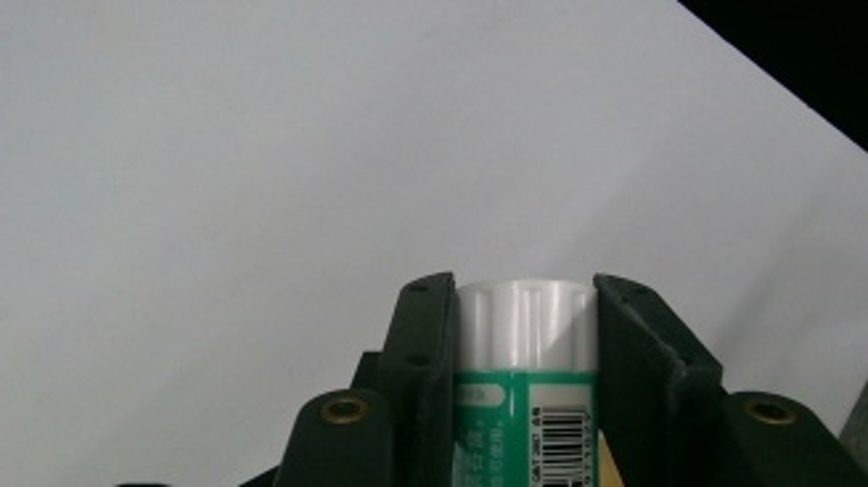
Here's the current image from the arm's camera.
How wide is the white cap, for grasping purposes? 14 millimeters
Guess the length of the white cap. 22 millimeters
From this vantage point, how far off is the white cap? 90 millimeters
